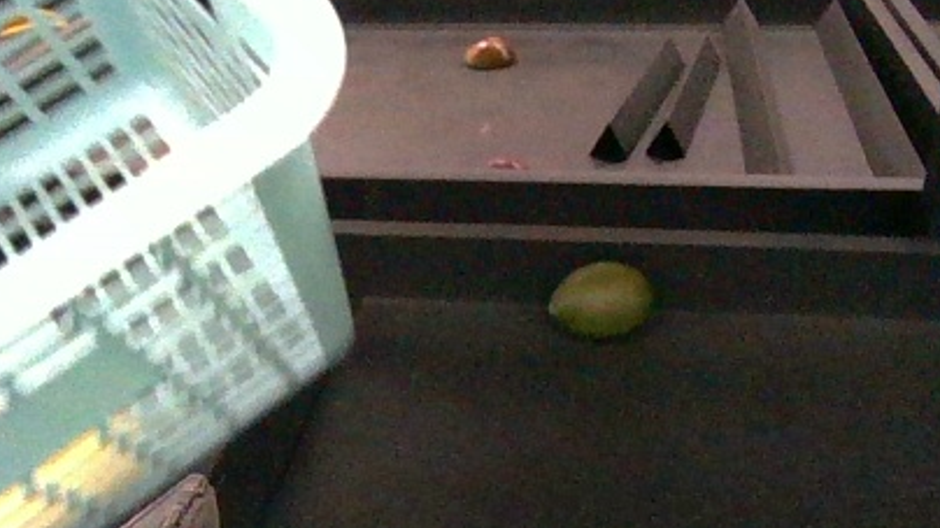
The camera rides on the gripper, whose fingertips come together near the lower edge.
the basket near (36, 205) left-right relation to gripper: left
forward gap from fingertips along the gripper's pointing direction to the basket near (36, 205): 34.2 cm
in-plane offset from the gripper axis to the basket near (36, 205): left 24.9 cm and down 11.3 cm
